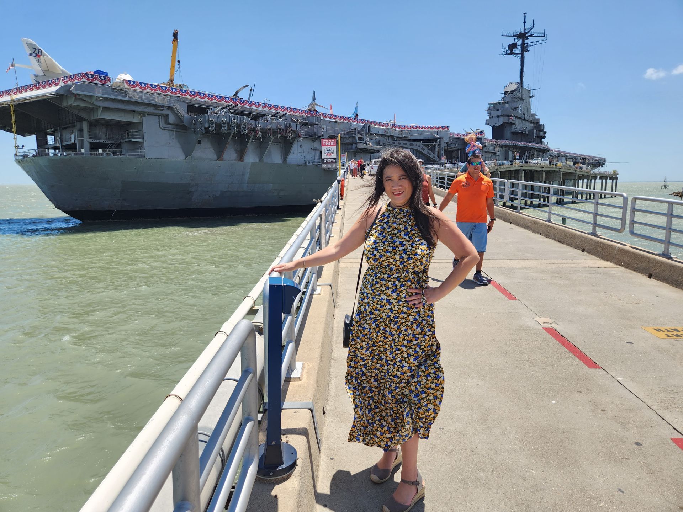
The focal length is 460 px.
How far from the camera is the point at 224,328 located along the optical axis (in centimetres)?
250

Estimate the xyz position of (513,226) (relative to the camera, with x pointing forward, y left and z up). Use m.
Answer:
(12.62, -4.76, 0.82)

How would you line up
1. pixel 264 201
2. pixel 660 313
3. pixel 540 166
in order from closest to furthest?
pixel 660 313
pixel 264 201
pixel 540 166

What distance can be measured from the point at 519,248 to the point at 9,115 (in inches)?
1400

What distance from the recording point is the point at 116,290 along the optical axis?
12.5m

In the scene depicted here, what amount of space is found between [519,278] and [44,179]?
30.3 metres

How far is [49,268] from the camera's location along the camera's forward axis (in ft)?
52.4

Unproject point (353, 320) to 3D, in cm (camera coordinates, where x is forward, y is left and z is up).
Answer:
(254, -7, -36)

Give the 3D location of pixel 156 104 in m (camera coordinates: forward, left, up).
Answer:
(27.98, 11.36, 9.33)

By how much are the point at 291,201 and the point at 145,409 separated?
2985 centimetres

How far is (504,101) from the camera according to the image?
66562 millimetres

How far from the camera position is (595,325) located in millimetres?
5066

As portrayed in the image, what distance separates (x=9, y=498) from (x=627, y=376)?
5.92 m

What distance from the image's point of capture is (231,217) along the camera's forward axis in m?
33.2

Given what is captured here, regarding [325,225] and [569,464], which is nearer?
[569,464]

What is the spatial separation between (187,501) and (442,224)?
1.69 metres

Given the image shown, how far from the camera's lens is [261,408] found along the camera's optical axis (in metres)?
3.34

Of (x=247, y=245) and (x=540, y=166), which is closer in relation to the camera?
(x=247, y=245)

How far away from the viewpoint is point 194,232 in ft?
81.9

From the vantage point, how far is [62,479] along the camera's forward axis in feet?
15.6

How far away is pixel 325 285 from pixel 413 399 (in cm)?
315

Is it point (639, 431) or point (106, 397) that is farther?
point (106, 397)

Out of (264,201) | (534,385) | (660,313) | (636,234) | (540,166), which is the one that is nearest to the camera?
(534,385)
